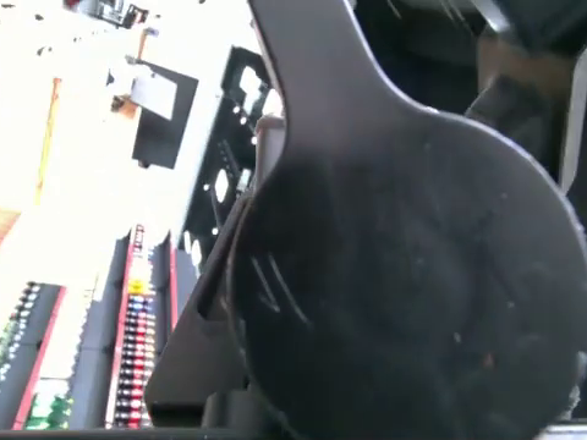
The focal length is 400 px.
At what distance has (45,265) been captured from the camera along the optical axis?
38.74 inches

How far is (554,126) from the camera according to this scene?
193 mm

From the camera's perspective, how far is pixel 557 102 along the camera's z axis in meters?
0.19

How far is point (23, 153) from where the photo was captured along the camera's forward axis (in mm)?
875

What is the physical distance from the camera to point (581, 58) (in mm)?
175

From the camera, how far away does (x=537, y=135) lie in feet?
0.64

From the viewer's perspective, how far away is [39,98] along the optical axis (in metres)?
0.84

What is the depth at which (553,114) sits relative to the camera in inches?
7.55

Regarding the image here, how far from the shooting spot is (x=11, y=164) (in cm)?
87.6
